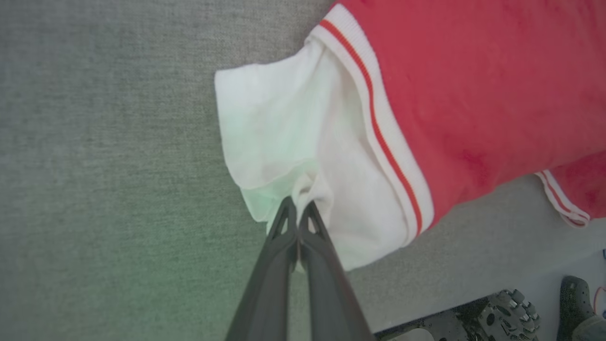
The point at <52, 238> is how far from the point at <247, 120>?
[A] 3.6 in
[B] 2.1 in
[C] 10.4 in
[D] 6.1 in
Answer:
[A] 3.6 in
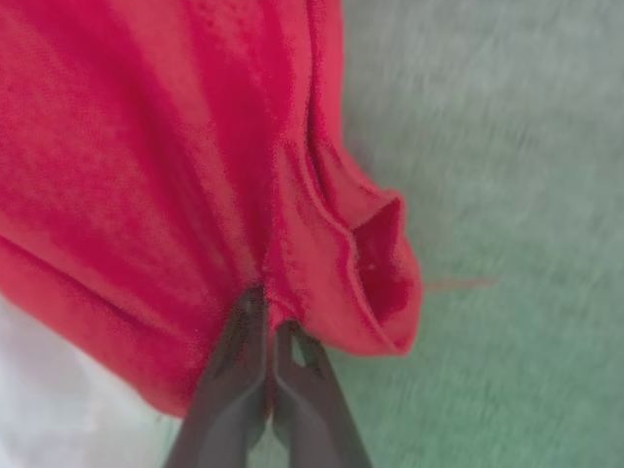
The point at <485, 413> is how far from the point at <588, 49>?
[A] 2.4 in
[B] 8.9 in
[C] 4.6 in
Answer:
[A] 2.4 in
